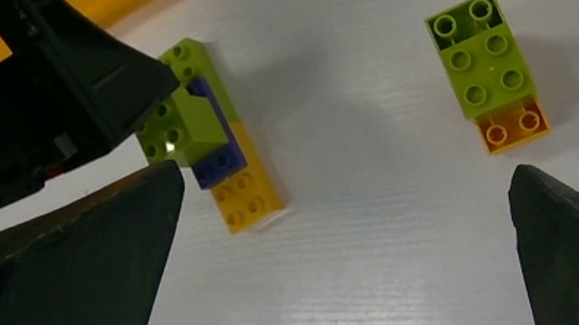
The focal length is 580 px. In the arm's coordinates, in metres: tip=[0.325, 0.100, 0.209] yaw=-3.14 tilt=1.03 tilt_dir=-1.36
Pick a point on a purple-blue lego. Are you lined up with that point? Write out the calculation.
Purple-blue lego: at (226, 160)
Where the gripper would land if lowered vertically: (464, 177)
Gap right in the image: about -0.136 m
Gap up in the image: about 0.009 m
Image right, in the arm's axes = (cos(yaw), sin(yaw)) = (cos(-3.14), sin(-3.14)) = (-1.000, -0.002)
Image up, in the arm's axes = (-sin(yaw), cos(yaw)) = (0.002, -1.000)
Move = gap right * image right + gap up * image up = -0.136 * (-1.000, -0.002) + 0.009 * (0.002, -1.000) = (0.136, -0.009) m
Target = tip + move = (0.325, 0.100) + (0.136, -0.009) = (0.461, 0.091) m
Length of the move = sqrt(0.136^2 + (-0.009)^2) = 0.136 m
Lined up (within 0.02 m)? 0.136 >= 0.02, so no
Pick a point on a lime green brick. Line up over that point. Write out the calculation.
Lime green brick: at (183, 131)
Where the gripper would land if lowered vertically: (464, 177)
Gap right in the image: about -0.140 m
Gap up in the image: about 0.024 m
Image right, in the arm's axes = (cos(yaw), sin(yaw)) = (cos(-3.14), sin(-3.14)) = (-1.000, -0.002)
Image up, in the arm's axes = (-sin(yaw), cos(yaw)) = (0.002, -1.000)
Move = gap right * image right + gap up * image up = -0.140 * (-1.000, -0.002) + 0.024 * (0.002, -1.000) = (0.140, -0.024) m
Target = tip + move = (0.325, 0.100) + (0.140, -0.024) = (0.465, 0.076) m
Length of the move = sqrt(0.140^2 + (-0.024)^2) = 0.142 m
Lined up before the move (within 0.02 m)? 0.142 >= 0.02, so no
